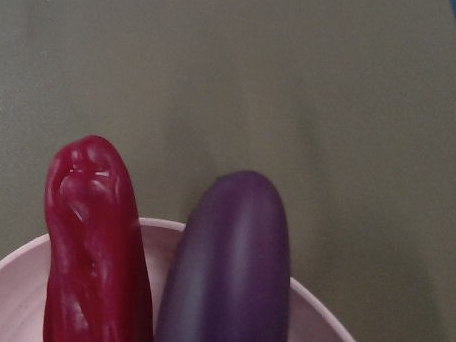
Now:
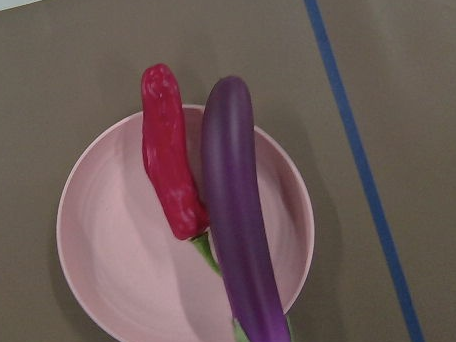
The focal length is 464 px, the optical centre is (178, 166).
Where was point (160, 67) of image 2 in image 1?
[89, 147]
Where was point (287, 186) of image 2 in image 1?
out of view
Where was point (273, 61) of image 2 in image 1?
[362, 116]
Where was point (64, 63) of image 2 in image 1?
out of view
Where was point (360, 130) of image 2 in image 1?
out of view
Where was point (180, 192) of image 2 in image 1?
out of view
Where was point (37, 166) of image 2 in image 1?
out of view
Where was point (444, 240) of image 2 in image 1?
out of view
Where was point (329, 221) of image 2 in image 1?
out of view
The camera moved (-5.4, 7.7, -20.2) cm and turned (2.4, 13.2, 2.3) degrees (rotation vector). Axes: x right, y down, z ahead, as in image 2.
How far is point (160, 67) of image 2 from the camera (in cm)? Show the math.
Match in image 1: (89, 147)
Lens distortion: small
Corrected for the turn = (89, 147) rotated by (-2.4, -13.2, -2.3) degrees = (-29, 172)
Shift in x = -29 - 160 = -189 px
Pixels from centre = -29 - 178 = -207 px
Depth = (focal length * move right - pixels from centre * move ahead) / shift = (464 * (-5.4) - (-207) * (-20.2)) / (-189) = (-2505.6 - 4181.4) / (-189) = -6687 / (-189) = 35.4 cm
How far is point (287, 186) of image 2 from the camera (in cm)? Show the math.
Match in image 1: out of view, so can't triangulate
Depth by eye ≈ 37.0 cm
